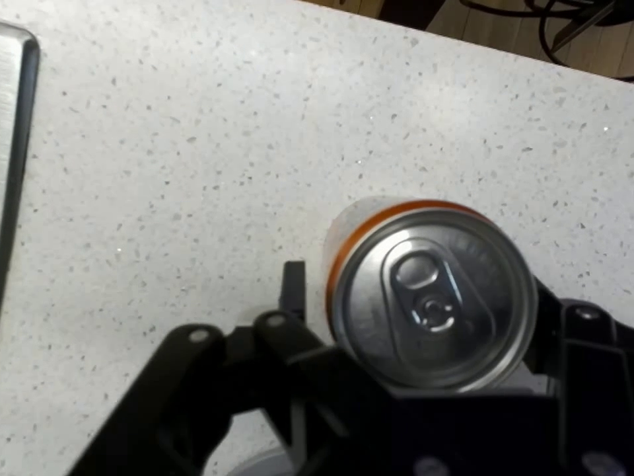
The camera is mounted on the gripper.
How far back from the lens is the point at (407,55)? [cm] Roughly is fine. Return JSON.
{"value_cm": 22}
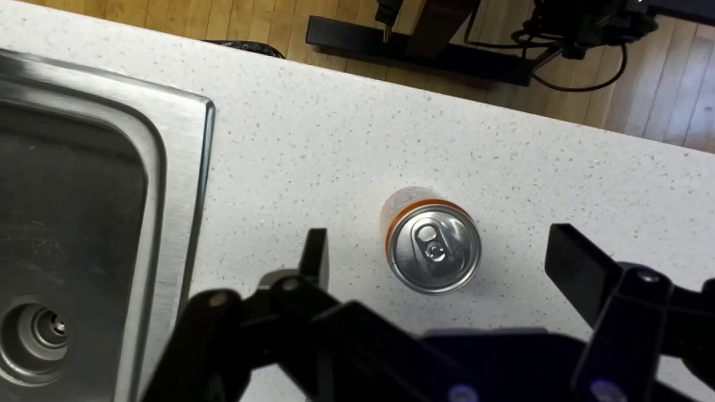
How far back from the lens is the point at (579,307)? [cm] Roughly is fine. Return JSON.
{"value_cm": 14}
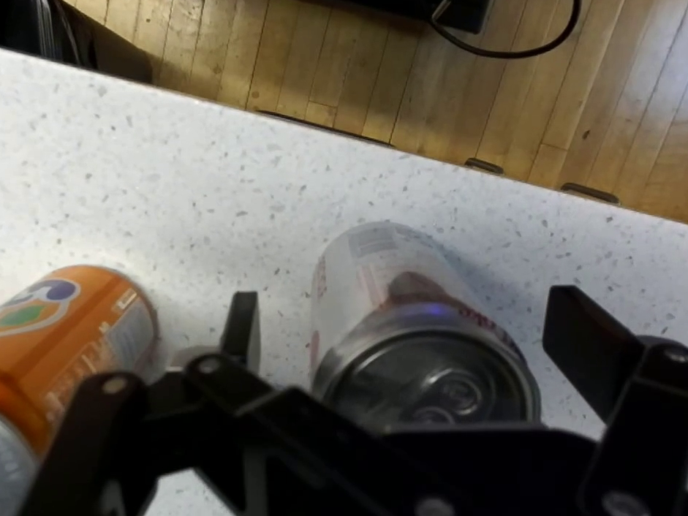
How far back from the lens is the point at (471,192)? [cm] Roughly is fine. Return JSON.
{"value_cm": 22}
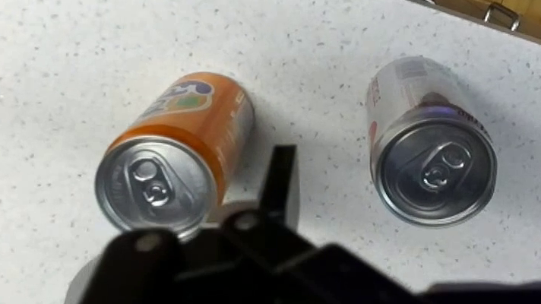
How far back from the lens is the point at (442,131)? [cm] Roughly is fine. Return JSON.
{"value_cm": 22}
